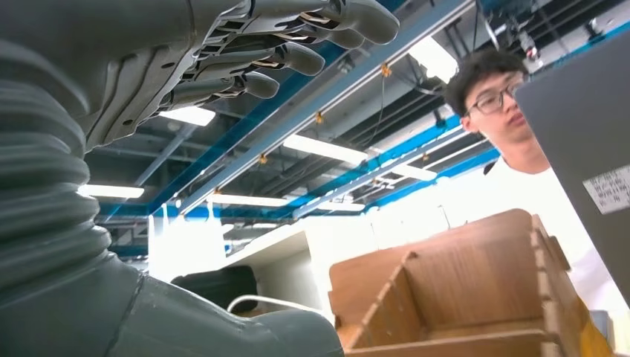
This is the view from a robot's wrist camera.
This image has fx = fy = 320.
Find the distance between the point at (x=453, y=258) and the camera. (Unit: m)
0.227 metres
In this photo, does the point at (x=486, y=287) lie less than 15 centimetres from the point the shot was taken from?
nope
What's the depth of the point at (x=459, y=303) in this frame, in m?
0.222 metres
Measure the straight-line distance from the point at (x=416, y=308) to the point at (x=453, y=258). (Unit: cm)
4.7 centimetres
